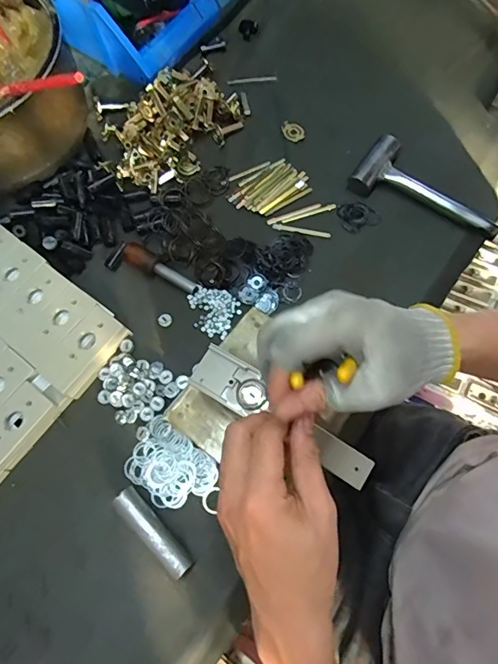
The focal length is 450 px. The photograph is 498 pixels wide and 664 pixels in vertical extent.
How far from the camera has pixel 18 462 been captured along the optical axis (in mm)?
476

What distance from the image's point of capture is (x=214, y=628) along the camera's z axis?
431 mm

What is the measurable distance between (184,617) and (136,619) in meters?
0.04

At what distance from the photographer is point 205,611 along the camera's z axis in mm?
430

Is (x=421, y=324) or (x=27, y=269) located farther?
(x=27, y=269)

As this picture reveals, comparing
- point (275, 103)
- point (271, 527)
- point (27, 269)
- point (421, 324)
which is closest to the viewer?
point (271, 527)

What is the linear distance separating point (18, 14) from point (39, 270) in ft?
0.99

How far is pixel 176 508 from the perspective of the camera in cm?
45.2

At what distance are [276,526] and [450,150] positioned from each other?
49.2 cm

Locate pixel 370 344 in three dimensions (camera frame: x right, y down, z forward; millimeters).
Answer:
(79, 8, 292)

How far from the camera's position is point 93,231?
0.55m

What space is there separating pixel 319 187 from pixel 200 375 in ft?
0.96

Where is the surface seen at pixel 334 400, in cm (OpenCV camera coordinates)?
(5.6, 4.5, 30.0)

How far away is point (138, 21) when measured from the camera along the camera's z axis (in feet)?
2.06

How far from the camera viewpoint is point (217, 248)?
53.1 centimetres

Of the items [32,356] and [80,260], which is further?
[80,260]

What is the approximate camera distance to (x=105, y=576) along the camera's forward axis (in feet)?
1.45

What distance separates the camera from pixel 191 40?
603 mm

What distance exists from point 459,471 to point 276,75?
56.5cm

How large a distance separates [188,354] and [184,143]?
27.2cm

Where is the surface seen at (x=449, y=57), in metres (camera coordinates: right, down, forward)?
(0.276, -0.379, 0.602)

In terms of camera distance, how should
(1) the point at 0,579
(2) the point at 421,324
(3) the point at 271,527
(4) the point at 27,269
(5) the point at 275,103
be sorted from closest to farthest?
(3) the point at 271,527, (2) the point at 421,324, (1) the point at 0,579, (4) the point at 27,269, (5) the point at 275,103

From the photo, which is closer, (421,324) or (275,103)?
(421,324)
